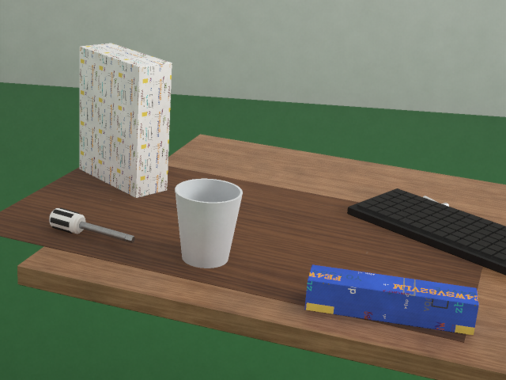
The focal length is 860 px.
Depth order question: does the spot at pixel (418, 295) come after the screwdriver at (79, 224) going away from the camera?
Nope.
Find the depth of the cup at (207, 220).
1.068 meters.
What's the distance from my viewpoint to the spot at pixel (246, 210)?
1.295 meters.
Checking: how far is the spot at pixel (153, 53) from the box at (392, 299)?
3.692 meters.
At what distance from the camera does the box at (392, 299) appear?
0.991 meters.
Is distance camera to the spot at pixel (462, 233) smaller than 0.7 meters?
Nope.
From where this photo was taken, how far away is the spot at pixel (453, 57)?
4.531 meters.
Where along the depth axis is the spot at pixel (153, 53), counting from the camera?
4.522 meters.
